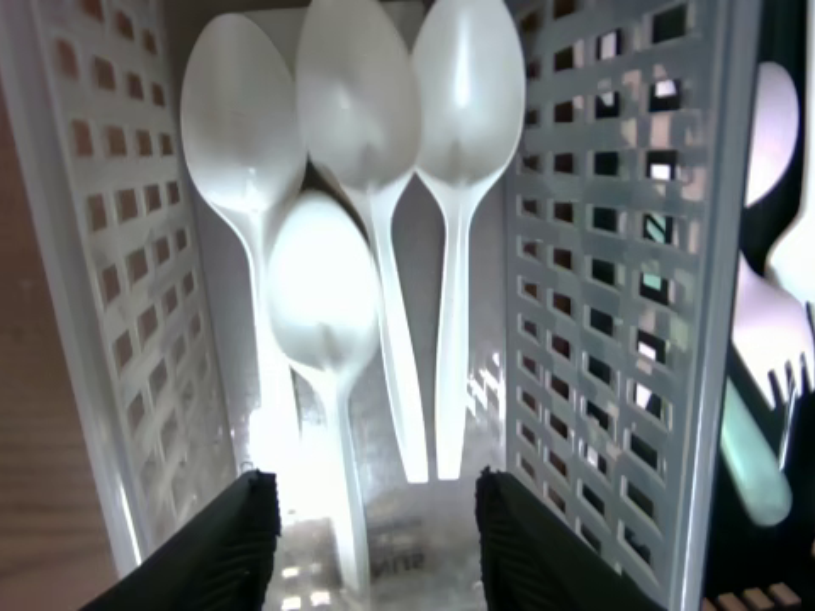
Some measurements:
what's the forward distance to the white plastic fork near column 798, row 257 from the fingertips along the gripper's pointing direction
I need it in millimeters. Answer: 117 millimeters more.
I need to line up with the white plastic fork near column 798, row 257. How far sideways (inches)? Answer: 6.2 inches to the right, roughly.
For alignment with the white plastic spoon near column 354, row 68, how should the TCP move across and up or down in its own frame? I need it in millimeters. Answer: Shift 4 millimeters to the left and 64 millimeters up.
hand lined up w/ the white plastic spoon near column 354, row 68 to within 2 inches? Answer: no
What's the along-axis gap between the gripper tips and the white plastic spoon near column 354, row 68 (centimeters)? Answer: About 9.8 centimeters, forward only.
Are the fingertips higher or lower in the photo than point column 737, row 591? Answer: The fingertips are higher in the photo.
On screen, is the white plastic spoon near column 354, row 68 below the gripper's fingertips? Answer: No.
